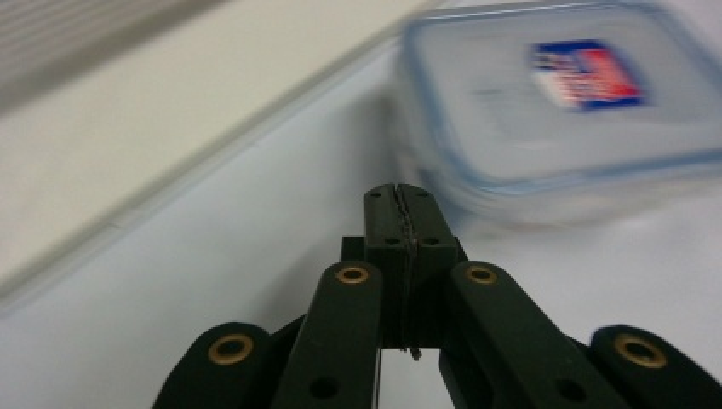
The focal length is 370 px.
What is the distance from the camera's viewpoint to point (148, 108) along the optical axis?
0.557ft

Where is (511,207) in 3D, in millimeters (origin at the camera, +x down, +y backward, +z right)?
(1, -115, 47)

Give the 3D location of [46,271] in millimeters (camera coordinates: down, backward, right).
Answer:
(26, -141, -121)

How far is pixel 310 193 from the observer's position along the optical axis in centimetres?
16.6

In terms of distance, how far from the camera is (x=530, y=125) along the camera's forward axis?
124 millimetres

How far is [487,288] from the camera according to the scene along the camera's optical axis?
6.6 centimetres

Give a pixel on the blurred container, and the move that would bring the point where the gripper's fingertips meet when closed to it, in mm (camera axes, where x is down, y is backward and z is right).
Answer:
[562,103], offset (-43, -15, 61)

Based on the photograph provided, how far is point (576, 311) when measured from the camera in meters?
0.144

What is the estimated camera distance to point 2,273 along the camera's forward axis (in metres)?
0.131

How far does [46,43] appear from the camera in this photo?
0.612 ft

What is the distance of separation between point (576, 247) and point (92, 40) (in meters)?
0.255

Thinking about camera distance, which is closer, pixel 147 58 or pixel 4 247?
pixel 4 247

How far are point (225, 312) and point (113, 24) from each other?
16.8 cm

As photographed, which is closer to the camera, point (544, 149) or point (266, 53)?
point (544, 149)

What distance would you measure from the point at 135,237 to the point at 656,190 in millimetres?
198

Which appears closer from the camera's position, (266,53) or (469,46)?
(469,46)

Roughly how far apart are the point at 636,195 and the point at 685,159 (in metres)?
0.017

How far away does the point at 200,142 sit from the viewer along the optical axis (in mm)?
162
